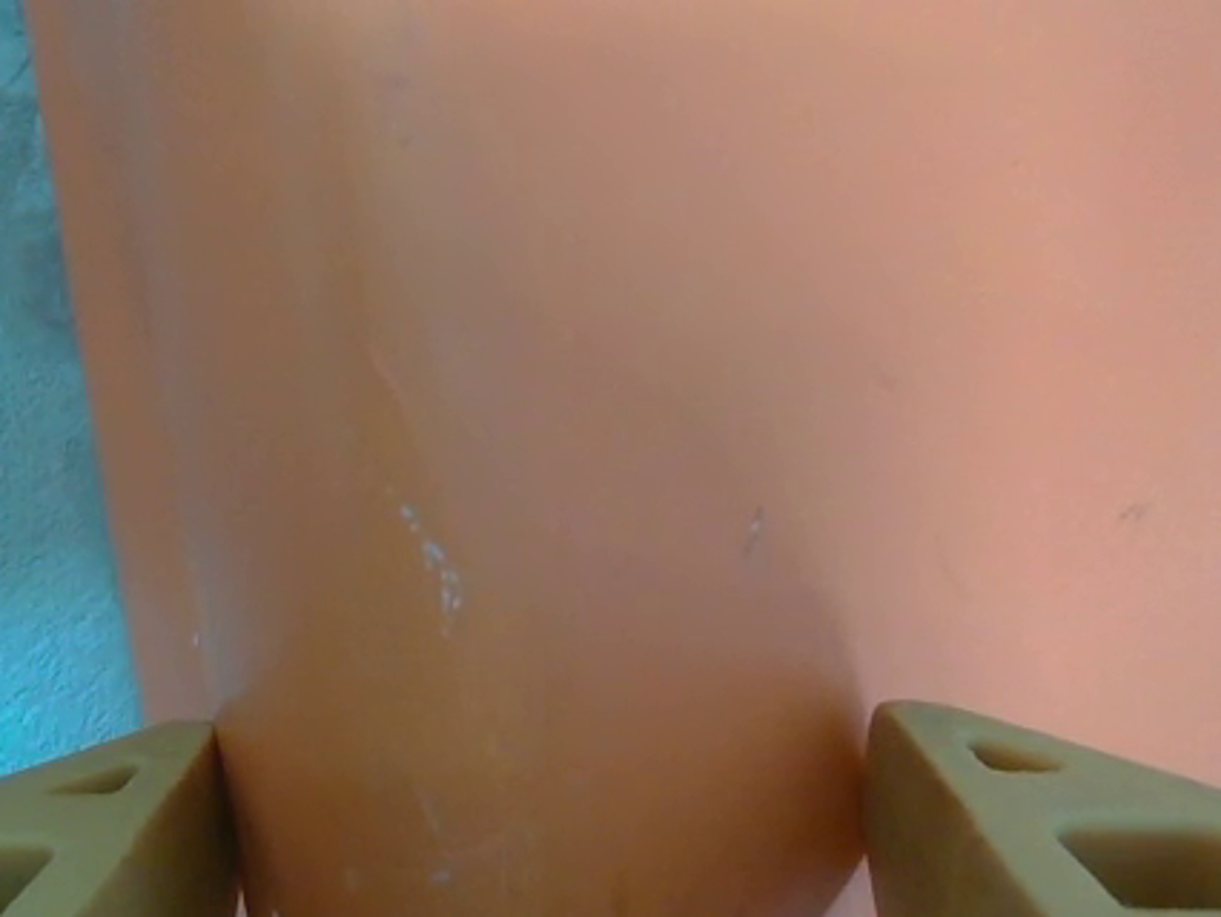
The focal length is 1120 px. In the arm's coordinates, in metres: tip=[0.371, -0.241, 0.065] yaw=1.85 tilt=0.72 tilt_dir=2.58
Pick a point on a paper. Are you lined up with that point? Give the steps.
Paper: at (775, 247)
Where the gripper would land, going straight down: (542, 761)
Offset right in the picture: about 0.009 m
Offset up in the picture: about 0.042 m
Picture right, in the arm's axes = (cos(yaw), sin(yaw)) = (cos(1.85), sin(1.85)) = (-0.276, 0.961)
Picture up, in the arm's axes = (-sin(yaw), cos(yaw)) = (-0.961, -0.276)
Move = offset right * picture right + offset up * picture up = 0.009 * (-0.276, 0.961) + 0.042 * (-0.961, -0.276) = (-0.043, -0.003) m
Goal = tip + move = (0.371, -0.241) + (-0.043, -0.003) = (0.328, -0.244) m
Length of the move = sqrt((-0.043)^2 + (-0.003)^2) = 0.043 m
Lined up (within 0.02 m)? 0.043 >= 0.02, so no
